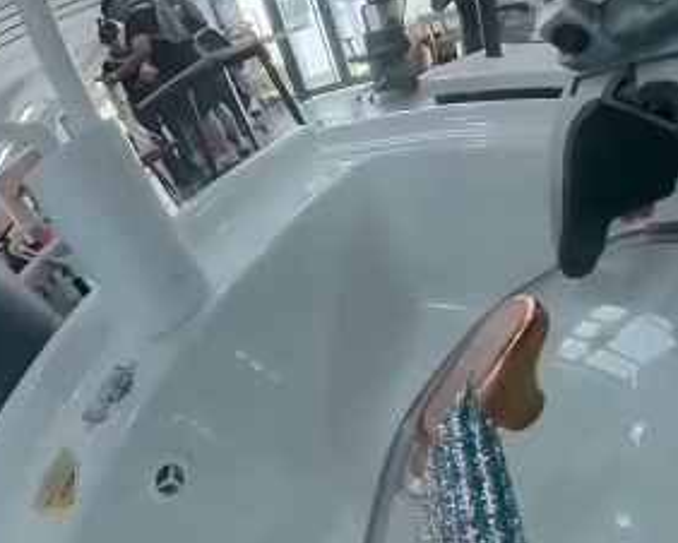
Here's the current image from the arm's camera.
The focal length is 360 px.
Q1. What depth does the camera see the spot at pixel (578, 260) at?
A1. In camera coordinates, the spot at pixel (578, 260) has a depth of 18.0 cm.

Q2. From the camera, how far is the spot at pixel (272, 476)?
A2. From the viewpoint of this photo, the spot at pixel (272, 476) is 21.6 cm away.

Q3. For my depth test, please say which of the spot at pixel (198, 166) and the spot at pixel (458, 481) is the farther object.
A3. Ranking the spot at pixel (198, 166) and the spot at pixel (458, 481) by depth, the farther comes out as the spot at pixel (198, 166).

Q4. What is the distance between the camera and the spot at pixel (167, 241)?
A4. In this image, the depth of the spot at pixel (167, 241) is roughly 21.5 cm.

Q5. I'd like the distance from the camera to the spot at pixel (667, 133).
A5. The spot at pixel (667, 133) appears at a camera distance of 13.9 cm.

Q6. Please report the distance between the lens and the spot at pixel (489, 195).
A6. From the viewpoint of this photo, the spot at pixel (489, 195) is 30.0 cm away.

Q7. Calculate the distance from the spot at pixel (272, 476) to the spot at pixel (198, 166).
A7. The distance separating the spot at pixel (272, 476) and the spot at pixel (198, 166) is roughly 320.9 cm.

